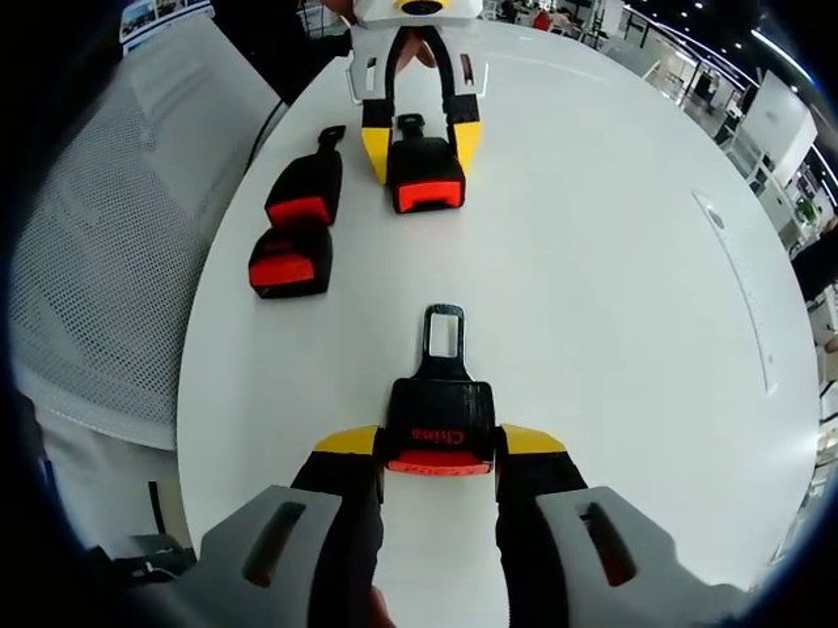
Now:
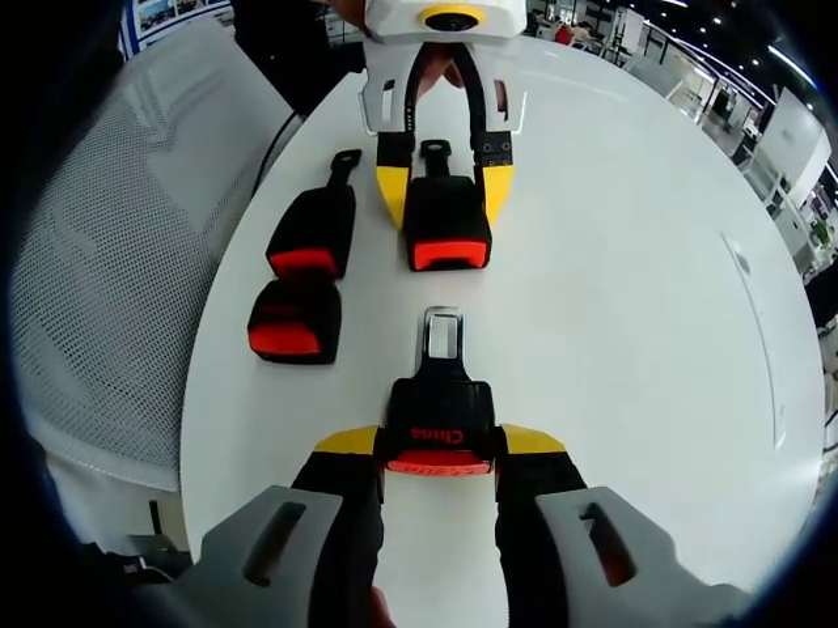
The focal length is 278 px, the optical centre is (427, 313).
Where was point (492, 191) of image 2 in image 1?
[463, 143]
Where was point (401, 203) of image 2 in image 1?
[383, 160]
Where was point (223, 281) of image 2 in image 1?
[221, 242]
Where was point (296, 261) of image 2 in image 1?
[291, 210]
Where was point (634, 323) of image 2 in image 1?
[603, 259]
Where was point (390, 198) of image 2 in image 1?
[374, 155]
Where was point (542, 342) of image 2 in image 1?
[515, 270]
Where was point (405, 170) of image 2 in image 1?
[386, 131]
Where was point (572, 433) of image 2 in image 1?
[552, 351]
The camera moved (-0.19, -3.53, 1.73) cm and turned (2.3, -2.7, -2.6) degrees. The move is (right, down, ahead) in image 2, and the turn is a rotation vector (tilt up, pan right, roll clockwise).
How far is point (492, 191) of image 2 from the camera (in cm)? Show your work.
Same point in image 1: (463, 143)
Lens distortion: too large to triangulate
Estimated depth ≈ 16.0 cm
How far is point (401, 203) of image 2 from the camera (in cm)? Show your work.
Same point in image 1: (383, 160)
Lens distortion: too large to triangulate
Estimated depth ≈ 16.3 cm
